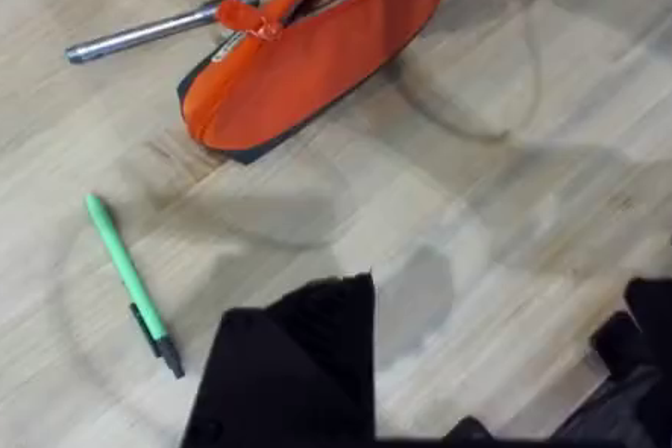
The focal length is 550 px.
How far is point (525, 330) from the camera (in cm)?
49.2
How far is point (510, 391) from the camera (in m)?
0.487
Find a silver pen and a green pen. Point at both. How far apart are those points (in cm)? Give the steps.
Silver pen: pixel (153, 34), depth ≈ 40.1 cm
Green pen: pixel (131, 281), depth ≈ 39.6 cm
Offset across the image ≈ 18.0 cm
Depth offset = 40.1 - 39.6 = 0.5 cm
Straight-line distance = sqrt(offset across the image^2 + depth offset^2) = sqrt(18.0^2 + 0.5^2) = 18.0 cm
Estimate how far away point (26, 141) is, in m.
0.384
